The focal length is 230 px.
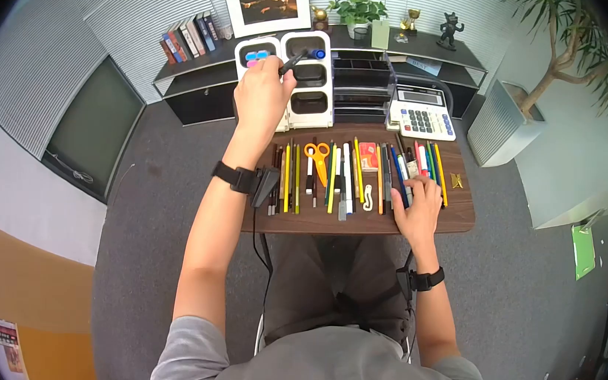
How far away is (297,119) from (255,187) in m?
0.25

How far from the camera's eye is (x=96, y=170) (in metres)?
1.24

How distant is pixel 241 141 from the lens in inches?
12.10

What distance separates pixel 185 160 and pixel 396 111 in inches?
55.91

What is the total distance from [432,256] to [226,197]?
0.38 meters

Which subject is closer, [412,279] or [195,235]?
[195,235]

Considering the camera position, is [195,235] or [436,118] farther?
[436,118]

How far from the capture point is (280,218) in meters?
0.46

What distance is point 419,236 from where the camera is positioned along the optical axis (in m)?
0.38

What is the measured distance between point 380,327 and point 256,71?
577 mm

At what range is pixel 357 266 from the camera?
2.000 ft

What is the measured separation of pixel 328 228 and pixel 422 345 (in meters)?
0.31

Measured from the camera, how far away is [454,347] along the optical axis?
0.926 feet

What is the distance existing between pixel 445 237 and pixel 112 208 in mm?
2395

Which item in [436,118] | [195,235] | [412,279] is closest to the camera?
[195,235]

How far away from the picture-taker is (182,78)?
1.32 metres

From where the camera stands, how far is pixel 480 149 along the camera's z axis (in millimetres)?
1144

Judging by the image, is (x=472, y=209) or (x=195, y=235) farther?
(x=472, y=209)

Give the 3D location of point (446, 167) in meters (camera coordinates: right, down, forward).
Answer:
(0.340, -0.056, 0.463)

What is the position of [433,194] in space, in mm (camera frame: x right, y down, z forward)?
(249, 7, 387)

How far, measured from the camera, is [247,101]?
0.29 metres

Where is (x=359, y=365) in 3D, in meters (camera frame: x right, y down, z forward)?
(0.080, 0.249, 0.245)

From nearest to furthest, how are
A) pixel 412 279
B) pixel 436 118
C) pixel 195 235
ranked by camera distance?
1. pixel 195 235
2. pixel 412 279
3. pixel 436 118
